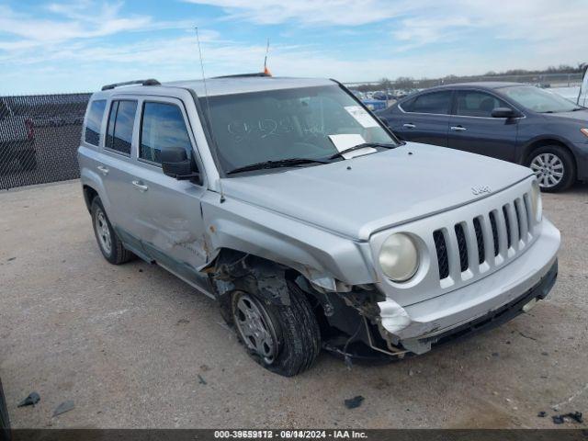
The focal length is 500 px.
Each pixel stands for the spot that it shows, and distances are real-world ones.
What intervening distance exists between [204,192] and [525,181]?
7.05 feet

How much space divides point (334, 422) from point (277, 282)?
2.85 feet

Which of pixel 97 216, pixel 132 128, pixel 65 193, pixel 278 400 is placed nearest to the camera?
pixel 278 400

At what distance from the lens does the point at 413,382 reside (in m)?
3.15

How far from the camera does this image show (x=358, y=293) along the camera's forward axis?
2605 millimetres

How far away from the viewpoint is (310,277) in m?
2.68

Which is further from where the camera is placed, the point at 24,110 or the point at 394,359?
the point at 24,110

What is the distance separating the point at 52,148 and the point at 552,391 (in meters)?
11.6

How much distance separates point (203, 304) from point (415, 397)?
218 centimetres

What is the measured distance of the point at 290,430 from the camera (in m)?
2.83

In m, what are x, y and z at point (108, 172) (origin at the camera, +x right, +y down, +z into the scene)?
(-1.80, -0.47, 4.86)

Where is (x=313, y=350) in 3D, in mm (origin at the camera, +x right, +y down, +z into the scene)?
(121, 796, 3057)

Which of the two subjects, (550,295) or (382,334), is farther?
(550,295)

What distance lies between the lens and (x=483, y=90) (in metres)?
8.11

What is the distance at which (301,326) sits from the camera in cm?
299

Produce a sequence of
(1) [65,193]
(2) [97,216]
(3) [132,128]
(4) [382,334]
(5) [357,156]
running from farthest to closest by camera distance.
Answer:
(1) [65,193] > (2) [97,216] > (3) [132,128] > (5) [357,156] > (4) [382,334]

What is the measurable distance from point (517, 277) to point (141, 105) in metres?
3.26

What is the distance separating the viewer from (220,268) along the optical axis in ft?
10.9

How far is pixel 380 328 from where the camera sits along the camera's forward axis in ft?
8.29

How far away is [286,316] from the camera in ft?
9.82

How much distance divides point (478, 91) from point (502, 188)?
573 centimetres

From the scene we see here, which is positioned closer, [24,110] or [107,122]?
[107,122]

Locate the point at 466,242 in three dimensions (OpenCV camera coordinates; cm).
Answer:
(95, 12, 276)
